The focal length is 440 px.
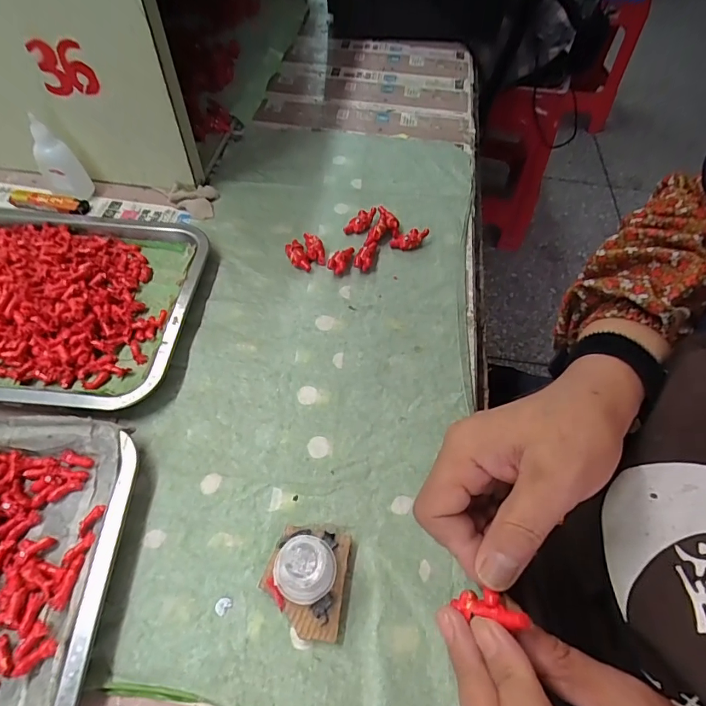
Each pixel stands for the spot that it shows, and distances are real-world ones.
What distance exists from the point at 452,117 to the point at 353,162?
15.8cm

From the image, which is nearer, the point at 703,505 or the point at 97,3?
the point at 703,505

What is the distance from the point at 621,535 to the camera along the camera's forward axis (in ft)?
0.833

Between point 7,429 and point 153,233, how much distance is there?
0.222 metres

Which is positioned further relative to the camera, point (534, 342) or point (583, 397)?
point (534, 342)

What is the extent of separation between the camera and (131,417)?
0.345 m

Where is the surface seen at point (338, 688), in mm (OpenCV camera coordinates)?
(-9, 197, 258)

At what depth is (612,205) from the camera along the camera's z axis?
4.739 ft

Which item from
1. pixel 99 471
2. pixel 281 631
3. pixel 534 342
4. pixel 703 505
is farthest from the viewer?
pixel 534 342

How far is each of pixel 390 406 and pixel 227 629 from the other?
19.0 centimetres

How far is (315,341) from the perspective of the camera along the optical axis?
1.304ft

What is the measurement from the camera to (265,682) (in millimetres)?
258

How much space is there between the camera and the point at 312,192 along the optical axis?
49.7cm

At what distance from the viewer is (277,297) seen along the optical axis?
42.3 centimetres

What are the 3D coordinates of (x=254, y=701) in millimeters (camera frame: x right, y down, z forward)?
(-57, 200, 253)

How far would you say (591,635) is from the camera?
0.935 ft

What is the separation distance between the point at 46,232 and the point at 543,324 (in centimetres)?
114.9

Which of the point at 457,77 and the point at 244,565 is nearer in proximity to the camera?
the point at 244,565

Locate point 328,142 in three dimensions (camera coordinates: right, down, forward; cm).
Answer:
(-3.0, -25.8, 53.8)

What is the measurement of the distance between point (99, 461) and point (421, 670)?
25.9 cm

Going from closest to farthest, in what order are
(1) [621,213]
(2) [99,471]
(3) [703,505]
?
(3) [703,505]
(2) [99,471]
(1) [621,213]

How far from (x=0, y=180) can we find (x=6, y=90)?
11.4 cm

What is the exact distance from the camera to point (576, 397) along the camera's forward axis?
0.232 meters
